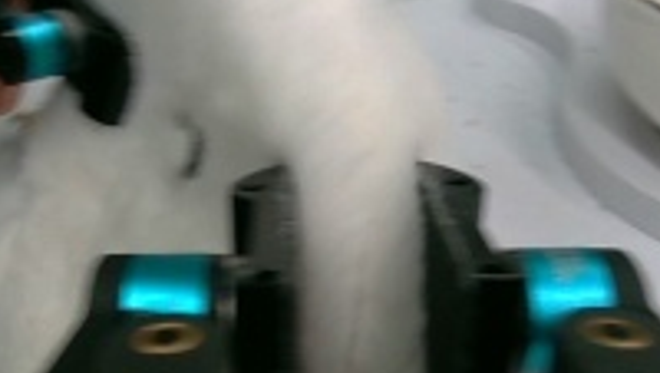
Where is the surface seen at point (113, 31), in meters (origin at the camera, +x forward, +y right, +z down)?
(0.169, -0.051, -0.036)

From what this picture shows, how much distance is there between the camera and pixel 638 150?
0.27 m

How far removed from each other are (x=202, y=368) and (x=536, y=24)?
13.22 inches

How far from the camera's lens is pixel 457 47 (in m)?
0.37

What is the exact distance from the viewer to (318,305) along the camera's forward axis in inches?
4.03

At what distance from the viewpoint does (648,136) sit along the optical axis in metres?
0.28

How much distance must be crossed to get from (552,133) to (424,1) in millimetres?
141

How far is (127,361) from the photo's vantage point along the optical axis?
6.8cm

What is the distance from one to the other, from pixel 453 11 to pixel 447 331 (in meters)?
0.33

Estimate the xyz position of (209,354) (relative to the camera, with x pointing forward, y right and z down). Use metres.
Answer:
(0.069, -0.012, 0.017)

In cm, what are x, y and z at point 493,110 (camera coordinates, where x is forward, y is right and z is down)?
(32.4, 7.1, -3.2)

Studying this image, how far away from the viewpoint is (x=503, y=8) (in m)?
0.38

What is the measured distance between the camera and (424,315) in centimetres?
10.4

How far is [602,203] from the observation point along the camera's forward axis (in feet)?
0.89

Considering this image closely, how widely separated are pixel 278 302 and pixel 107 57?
10.8 centimetres

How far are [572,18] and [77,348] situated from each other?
1.090ft

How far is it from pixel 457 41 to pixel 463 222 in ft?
0.95

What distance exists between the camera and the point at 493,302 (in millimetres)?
86
